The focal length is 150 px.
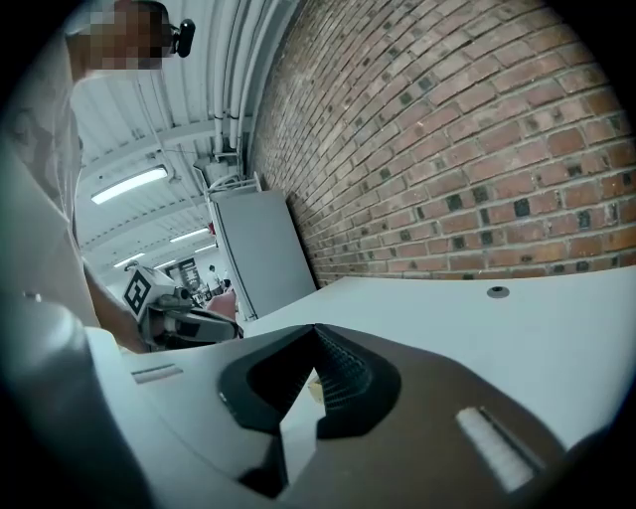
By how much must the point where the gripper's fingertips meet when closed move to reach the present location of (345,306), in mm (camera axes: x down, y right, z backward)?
(143, 108, -412)

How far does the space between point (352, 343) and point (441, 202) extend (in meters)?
0.487

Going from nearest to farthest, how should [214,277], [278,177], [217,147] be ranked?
[278,177]
[217,147]
[214,277]

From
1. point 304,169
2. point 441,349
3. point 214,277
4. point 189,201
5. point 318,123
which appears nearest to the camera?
point 441,349

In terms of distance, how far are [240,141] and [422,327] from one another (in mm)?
2337

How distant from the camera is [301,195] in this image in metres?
1.027

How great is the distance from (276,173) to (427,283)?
139.8cm

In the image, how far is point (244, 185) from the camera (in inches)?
61.30

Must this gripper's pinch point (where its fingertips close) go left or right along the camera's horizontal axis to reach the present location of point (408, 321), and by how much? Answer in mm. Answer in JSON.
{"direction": "right", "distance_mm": 226}

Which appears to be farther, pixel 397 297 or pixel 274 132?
pixel 274 132

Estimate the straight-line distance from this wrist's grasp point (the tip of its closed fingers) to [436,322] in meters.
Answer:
0.324

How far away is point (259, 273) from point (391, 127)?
3.360ft

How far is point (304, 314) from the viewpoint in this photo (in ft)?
1.842

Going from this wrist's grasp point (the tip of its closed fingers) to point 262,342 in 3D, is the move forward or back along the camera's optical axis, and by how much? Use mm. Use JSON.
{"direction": "back", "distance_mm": 30}

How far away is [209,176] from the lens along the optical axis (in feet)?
6.350

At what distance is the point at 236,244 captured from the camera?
91.5 centimetres

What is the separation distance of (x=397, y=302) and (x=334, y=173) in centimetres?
63.1

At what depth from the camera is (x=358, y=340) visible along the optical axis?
82 mm

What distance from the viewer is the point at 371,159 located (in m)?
0.501

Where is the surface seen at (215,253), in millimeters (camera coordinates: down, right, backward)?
(18, -2451, -3206)

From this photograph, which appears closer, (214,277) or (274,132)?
(274,132)

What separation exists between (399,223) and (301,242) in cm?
88.5

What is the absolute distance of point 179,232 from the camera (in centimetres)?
320.6

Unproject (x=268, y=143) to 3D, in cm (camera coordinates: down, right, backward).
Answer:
(-103.5, -46.2, -121.3)

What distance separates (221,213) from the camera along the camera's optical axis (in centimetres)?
88.7

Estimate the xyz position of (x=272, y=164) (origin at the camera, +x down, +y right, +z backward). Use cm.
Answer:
(-83.4, -42.2, -127.9)

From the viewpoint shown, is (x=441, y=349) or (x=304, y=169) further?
(x=304, y=169)
